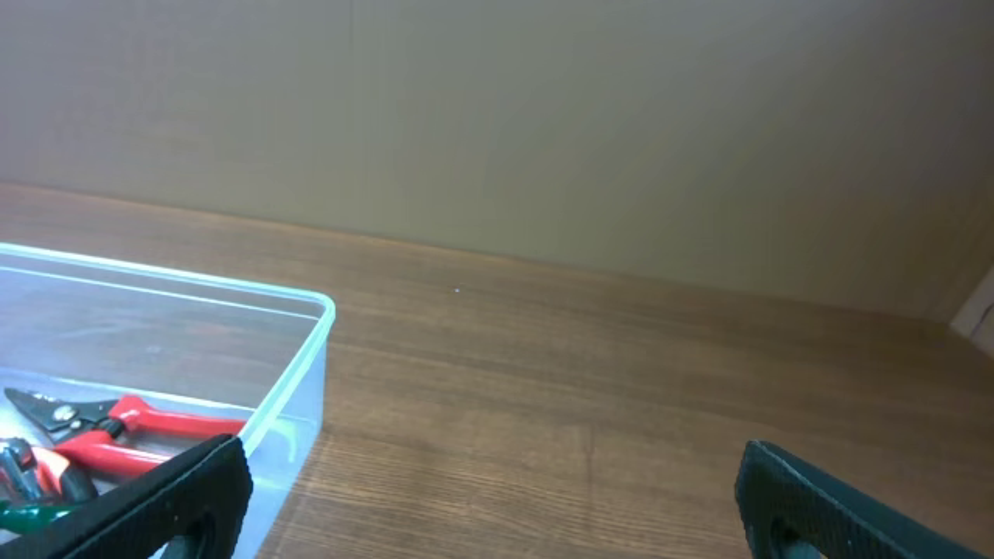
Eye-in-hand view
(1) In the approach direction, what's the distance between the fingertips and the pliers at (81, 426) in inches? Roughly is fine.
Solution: 7
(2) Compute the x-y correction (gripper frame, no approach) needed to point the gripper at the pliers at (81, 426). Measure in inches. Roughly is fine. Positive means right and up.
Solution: (-10, -5)
